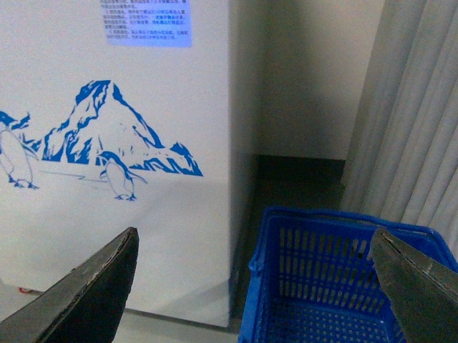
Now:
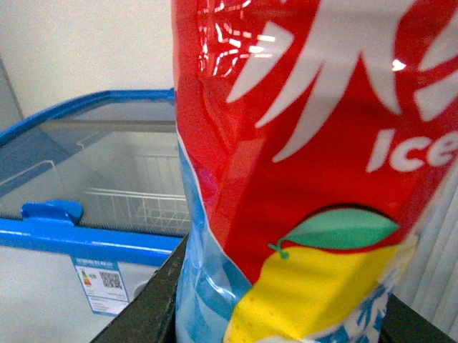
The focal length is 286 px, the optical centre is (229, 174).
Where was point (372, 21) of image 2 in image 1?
out of view
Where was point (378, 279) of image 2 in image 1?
moved
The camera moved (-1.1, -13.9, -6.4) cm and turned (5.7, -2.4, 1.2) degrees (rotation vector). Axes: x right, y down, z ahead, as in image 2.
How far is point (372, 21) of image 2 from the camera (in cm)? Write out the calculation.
Match in image 1: out of view, so can't triangulate
Depth ~ 4.7 cm
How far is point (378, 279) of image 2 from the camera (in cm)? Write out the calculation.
Match in image 1: it moved, so can't triangulate
Depth ~ 6.1 cm
